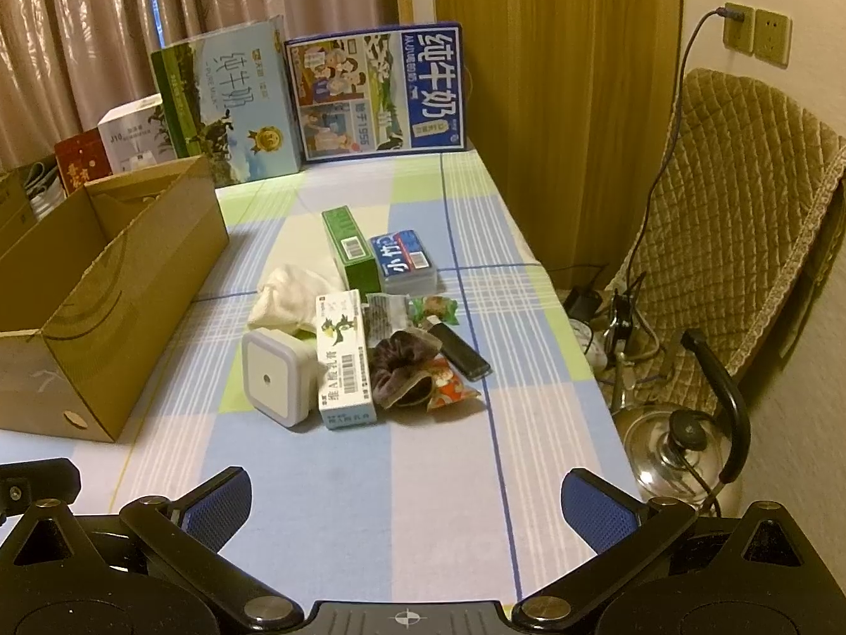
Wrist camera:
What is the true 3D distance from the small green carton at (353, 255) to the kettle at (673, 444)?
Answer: 39.2 cm
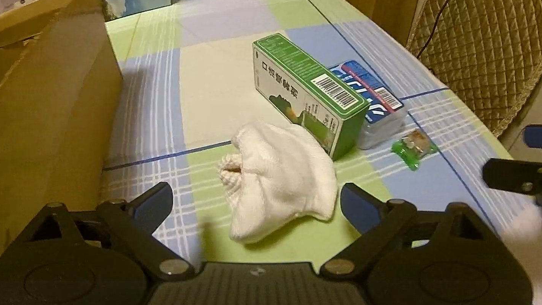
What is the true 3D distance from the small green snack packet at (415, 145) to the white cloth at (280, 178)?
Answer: 13.5 cm
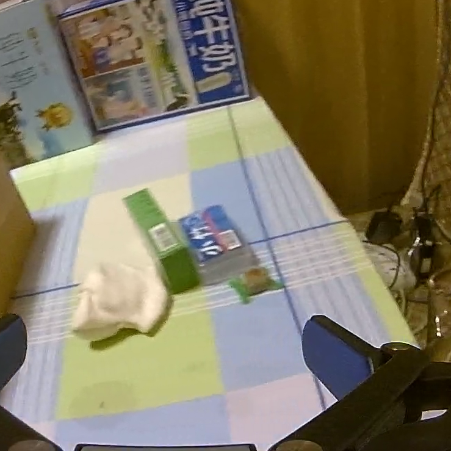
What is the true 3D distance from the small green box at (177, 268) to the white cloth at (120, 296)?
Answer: 6.2 cm
